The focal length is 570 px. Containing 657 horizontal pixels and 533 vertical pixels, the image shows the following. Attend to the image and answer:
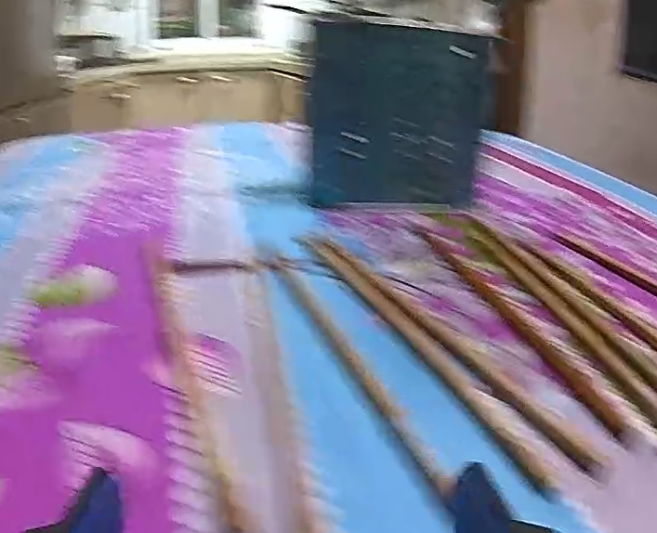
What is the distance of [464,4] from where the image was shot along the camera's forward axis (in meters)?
1.87

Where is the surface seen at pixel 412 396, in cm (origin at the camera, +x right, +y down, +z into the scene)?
(3.1, 4.7, 20.6)

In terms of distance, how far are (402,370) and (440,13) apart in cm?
222.1

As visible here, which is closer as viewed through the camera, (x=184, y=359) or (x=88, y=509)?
(x=88, y=509)

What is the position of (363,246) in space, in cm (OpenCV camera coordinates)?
(2.2, -1.2, 35.2)

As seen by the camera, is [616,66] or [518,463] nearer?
[518,463]

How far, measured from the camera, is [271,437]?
0.18m

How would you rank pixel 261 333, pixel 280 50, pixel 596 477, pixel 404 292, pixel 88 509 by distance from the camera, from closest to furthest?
pixel 88 509 → pixel 596 477 → pixel 261 333 → pixel 404 292 → pixel 280 50

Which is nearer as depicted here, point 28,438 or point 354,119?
point 28,438

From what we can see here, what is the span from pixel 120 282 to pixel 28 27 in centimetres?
103.2

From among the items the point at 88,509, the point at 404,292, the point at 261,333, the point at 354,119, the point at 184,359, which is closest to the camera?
the point at 88,509

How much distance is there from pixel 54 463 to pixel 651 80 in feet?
6.88

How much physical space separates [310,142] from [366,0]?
8.838 feet

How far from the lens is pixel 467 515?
104 millimetres

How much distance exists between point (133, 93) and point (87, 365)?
313.4cm

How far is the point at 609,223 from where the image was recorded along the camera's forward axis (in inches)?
17.81

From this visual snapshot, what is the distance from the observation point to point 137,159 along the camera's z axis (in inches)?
22.90

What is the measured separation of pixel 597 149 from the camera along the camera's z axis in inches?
68.24

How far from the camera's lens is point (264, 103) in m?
3.13

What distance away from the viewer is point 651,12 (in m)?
1.66

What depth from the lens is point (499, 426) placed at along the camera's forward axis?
7.31 inches

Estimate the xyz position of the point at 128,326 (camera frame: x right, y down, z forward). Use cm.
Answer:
(-8.9, 2.6, 24.4)

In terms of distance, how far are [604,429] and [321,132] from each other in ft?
0.94
